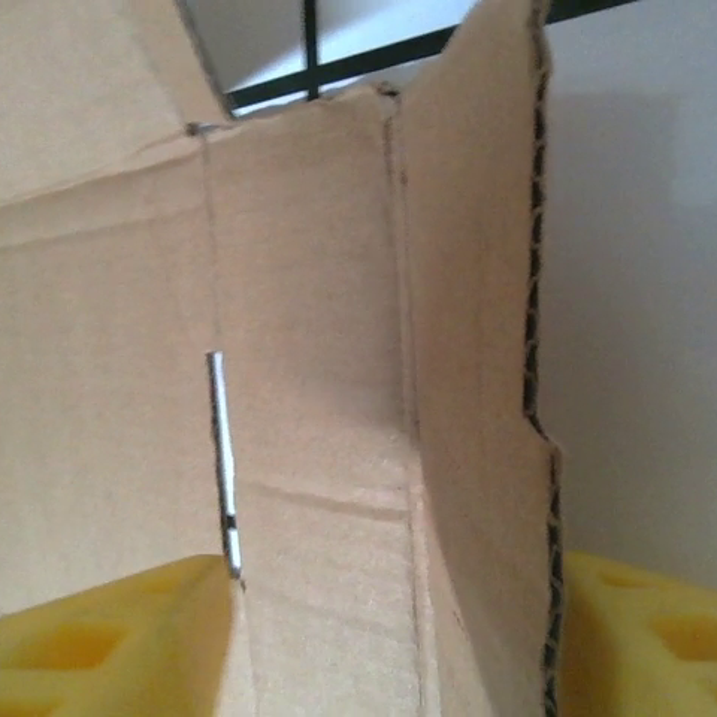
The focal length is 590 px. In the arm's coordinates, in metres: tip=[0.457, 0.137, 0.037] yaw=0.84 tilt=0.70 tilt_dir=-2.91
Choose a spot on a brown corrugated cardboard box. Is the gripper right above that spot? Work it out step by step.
Brown corrugated cardboard box: pixel (344, 242)
Spot straight below the gripper: (436, 547)
Error right in the image: about -0.018 m
Error up in the image: about 0.056 m
Image right, in the arm's axes = (cos(yaw), sin(yaw)) = (cos(0.84), sin(0.84)) = (0.667, 0.745)
Image up, in the arm's axes = (-sin(yaw), cos(yaw)) = (-0.745, 0.667)
Move = error right * image right + error up * image up = -0.018 * (0.667, 0.745) + 0.056 * (-0.745, 0.667) = (-0.054, 0.024) m
Goal = tip + move = (0.457, 0.137) + (-0.054, 0.024) = (0.403, 0.161) m
Length of the move = sqrt((-0.054)^2 + 0.024^2) = 0.059 m
Lined up (within 0.02 m)? 0.059 >= 0.02, so no
